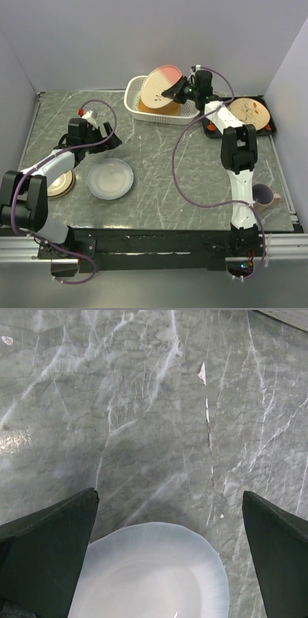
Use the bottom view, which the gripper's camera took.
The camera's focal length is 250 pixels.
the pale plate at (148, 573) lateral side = left
